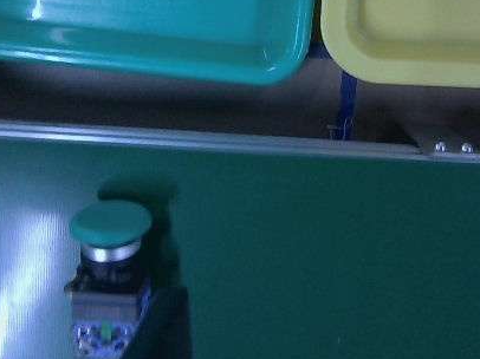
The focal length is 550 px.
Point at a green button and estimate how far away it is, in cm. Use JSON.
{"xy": [109, 222], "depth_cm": 27.5}
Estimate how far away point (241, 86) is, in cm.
34.5
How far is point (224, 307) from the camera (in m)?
0.301
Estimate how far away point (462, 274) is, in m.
0.305
